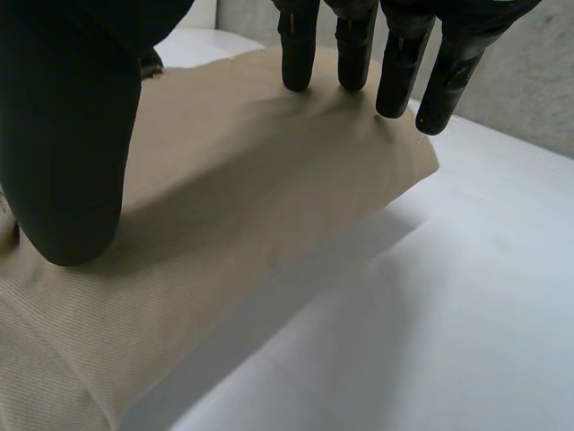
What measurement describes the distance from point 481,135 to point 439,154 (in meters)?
0.157

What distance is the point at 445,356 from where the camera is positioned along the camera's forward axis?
0.165m

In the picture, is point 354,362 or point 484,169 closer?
point 354,362

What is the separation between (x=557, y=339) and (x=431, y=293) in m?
0.068

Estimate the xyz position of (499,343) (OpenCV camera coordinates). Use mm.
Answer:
(109, 66, 178)

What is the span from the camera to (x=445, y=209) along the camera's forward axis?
28.8 centimetres

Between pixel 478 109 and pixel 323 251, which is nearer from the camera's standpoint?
pixel 323 251

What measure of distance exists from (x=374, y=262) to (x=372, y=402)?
86 millimetres

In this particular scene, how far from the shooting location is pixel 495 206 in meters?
0.311

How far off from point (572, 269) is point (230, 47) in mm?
657

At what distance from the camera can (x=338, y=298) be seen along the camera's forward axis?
0.601 feet

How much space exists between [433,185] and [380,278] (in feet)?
0.534

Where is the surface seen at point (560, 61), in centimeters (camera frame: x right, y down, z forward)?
(36.8, -20.1, 46.7)

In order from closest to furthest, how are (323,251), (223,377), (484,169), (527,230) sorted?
(223,377)
(323,251)
(527,230)
(484,169)

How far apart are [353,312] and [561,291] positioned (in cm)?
15.1

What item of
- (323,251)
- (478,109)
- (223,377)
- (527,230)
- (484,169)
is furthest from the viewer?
(478,109)

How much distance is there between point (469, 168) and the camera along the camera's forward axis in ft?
1.238

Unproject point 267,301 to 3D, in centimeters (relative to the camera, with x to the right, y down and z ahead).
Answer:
(-0.8, 4.3, 17.4)

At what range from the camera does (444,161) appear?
0.383 m

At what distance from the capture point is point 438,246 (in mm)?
240

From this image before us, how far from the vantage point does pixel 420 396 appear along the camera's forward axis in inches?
5.80

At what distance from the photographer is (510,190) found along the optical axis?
0.347 m

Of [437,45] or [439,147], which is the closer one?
[439,147]
